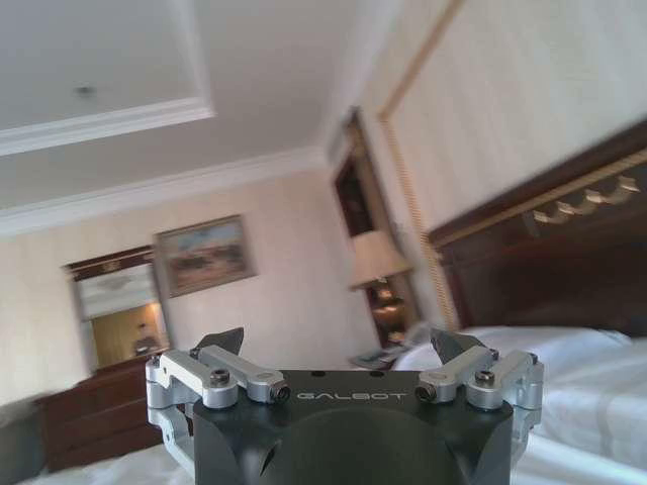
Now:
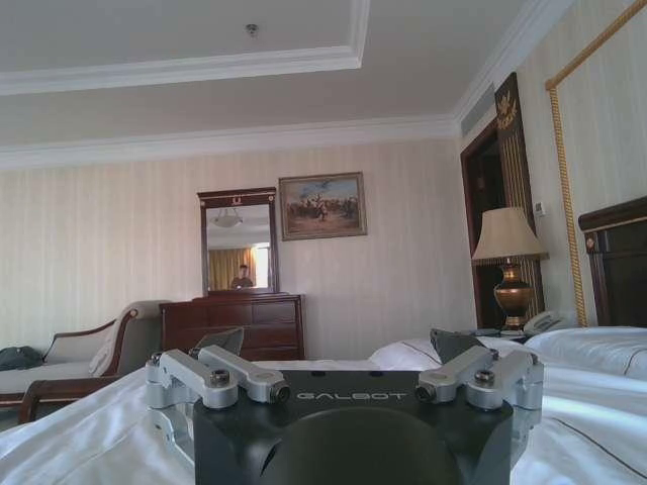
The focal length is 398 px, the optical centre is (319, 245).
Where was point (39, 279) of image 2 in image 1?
out of view
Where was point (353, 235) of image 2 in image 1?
[241, 279]
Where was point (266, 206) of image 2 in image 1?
[145, 266]
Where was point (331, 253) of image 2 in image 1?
[223, 300]
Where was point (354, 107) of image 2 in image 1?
[219, 152]
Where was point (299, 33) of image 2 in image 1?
[140, 91]
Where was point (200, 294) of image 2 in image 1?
[84, 376]
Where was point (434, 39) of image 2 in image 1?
[276, 84]
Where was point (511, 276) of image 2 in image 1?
[384, 295]
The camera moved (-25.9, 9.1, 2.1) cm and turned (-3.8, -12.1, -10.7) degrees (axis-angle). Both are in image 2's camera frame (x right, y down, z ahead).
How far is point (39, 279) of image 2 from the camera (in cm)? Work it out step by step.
Match in image 1: out of view, so can't triangulate
Depth by eye ≈ 372.6 cm
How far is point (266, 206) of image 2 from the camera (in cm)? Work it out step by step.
Match in image 1: (145, 266)
Lens distortion: small
With the camera's turn undone = (145, 266) rotated by (3.8, 12.1, 10.7) degrees = (239, 216)
Shift in x = 239 − 266 = -27 px
Pixels from centre = 239 − 319 = -80 px
Depth = (focal length × move right − pixels from centre × move ahead) ÷ shift = (398 × (-25.9) − (-80) × 2.1) ÷ (-27) = (-10308.2 − (-168)) ÷ (-27) = -10140.2 ÷ (-27) = 375.6 cm
